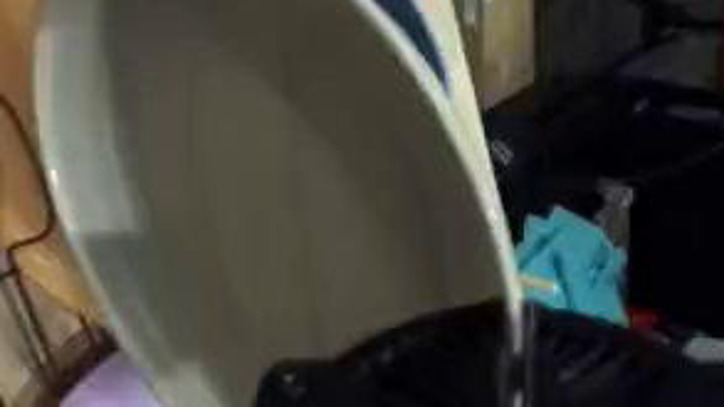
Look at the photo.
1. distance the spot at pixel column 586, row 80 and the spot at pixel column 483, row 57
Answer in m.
around 0.556m
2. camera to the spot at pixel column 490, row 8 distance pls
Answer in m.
around 2.181m
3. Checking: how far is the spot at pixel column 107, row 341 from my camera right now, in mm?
around 487mm
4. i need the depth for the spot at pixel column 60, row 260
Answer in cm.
around 41.4cm
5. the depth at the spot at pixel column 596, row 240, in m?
around 2.344m
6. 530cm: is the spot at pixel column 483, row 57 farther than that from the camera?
no
